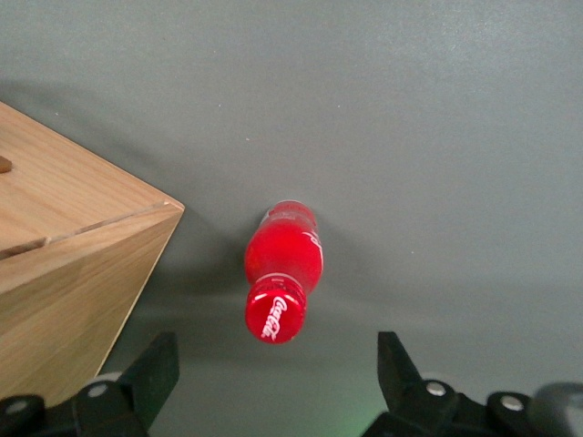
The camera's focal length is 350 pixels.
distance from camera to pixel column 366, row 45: 12 inches
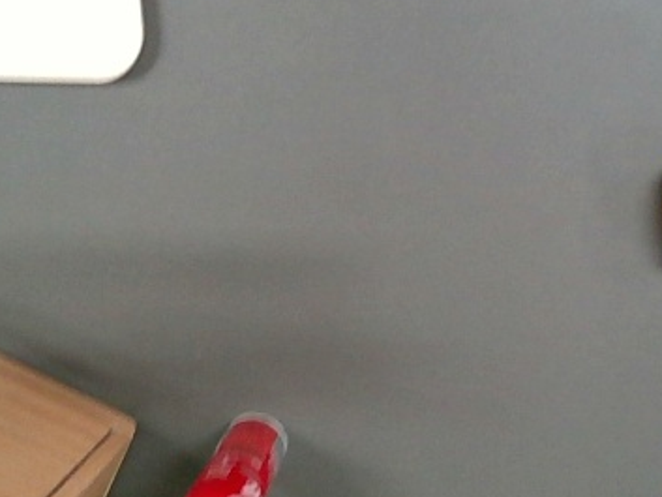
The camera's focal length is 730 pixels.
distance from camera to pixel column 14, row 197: 23 inches
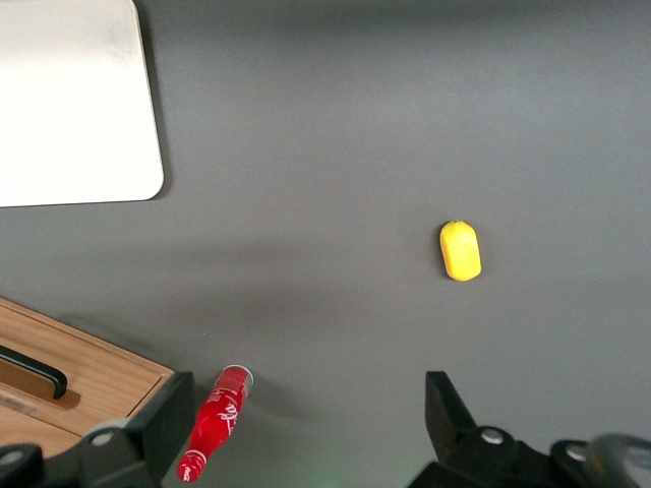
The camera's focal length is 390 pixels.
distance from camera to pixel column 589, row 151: 20 inches
